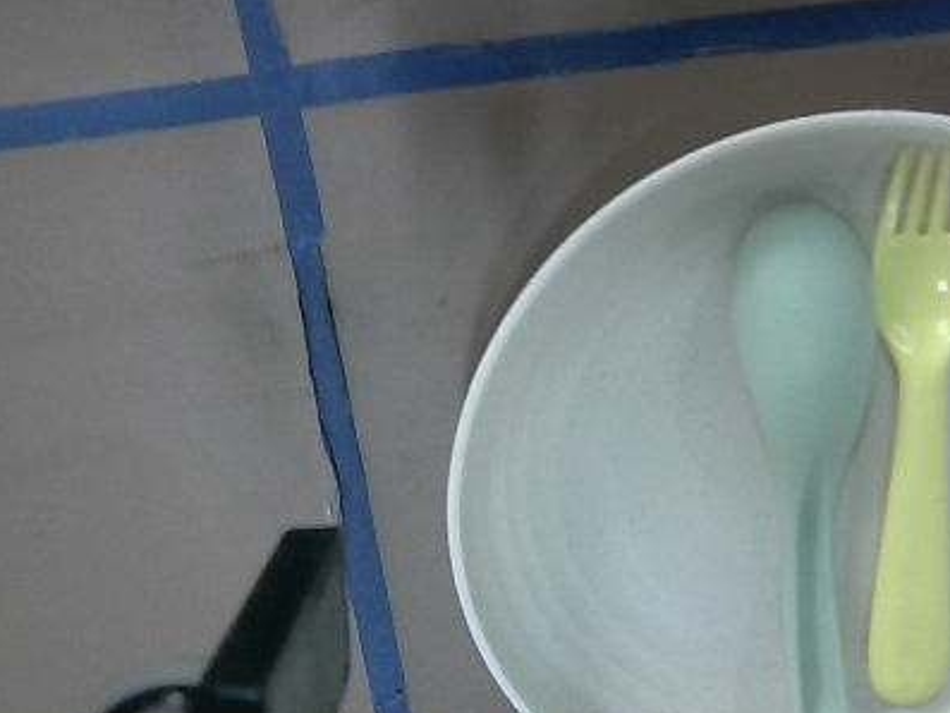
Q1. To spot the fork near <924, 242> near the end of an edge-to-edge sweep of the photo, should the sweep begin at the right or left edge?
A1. left

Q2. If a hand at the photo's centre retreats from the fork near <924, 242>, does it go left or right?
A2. left

